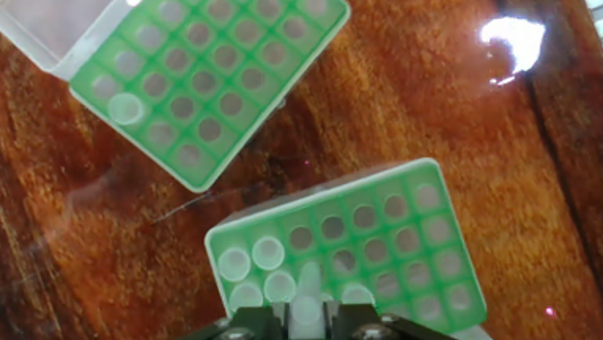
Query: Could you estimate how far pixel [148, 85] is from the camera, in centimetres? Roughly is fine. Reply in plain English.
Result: The depth of pixel [148, 85] is 35 centimetres.
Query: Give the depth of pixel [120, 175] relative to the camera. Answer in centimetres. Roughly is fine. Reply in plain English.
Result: The distance between the lens and pixel [120, 175] is 48 centimetres.
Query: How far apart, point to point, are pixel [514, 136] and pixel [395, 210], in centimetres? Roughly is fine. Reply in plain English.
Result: Going straight from pixel [514, 136] to pixel [395, 210] covers 18 centimetres.
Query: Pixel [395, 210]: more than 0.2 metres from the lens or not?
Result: yes
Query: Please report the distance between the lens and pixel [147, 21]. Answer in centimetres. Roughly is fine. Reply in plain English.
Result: The distance from the camera to pixel [147, 21] is 35 centimetres.
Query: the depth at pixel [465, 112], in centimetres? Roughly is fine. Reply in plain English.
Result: The distance between the lens and pixel [465, 112] is 49 centimetres.
